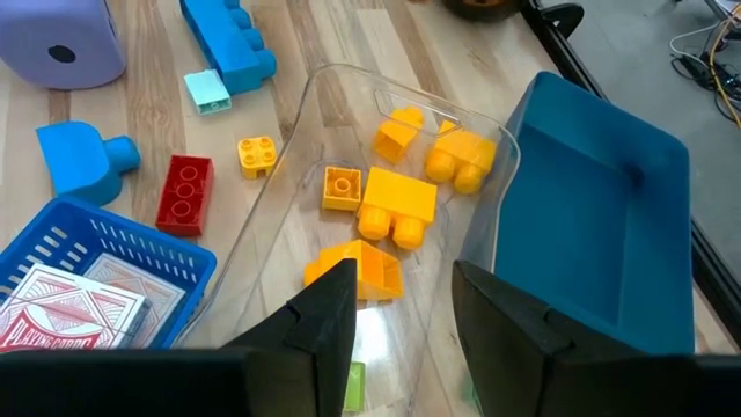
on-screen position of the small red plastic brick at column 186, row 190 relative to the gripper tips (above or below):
Above
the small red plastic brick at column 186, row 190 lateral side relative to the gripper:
Left
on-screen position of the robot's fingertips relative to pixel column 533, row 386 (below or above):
Above
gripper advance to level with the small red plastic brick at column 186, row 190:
19.6 cm
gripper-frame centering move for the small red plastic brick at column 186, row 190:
Left by 16.1 cm, down by 3.5 cm
